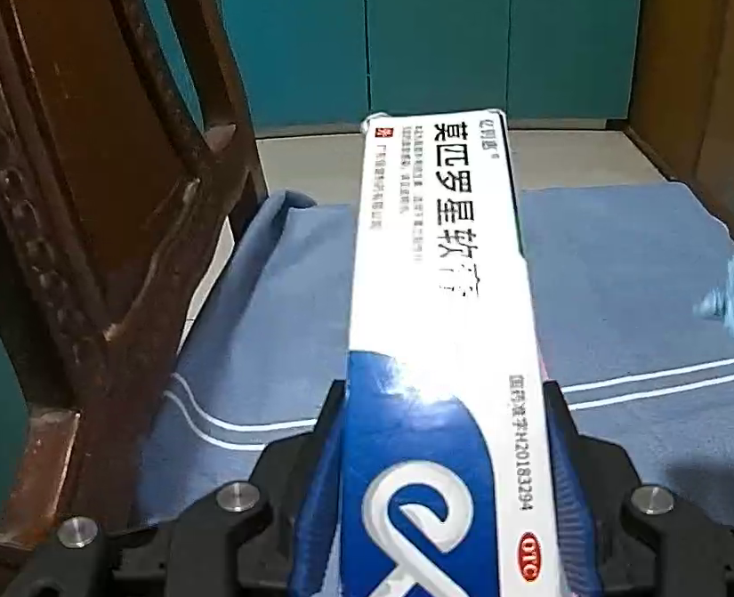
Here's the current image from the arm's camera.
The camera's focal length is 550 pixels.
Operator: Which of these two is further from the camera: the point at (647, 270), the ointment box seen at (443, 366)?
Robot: The point at (647, 270)
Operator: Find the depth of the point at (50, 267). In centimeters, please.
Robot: 17.7 cm
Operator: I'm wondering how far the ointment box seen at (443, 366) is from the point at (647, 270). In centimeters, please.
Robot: 31.6 cm
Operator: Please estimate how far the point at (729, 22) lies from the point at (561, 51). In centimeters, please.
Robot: 57.9 cm
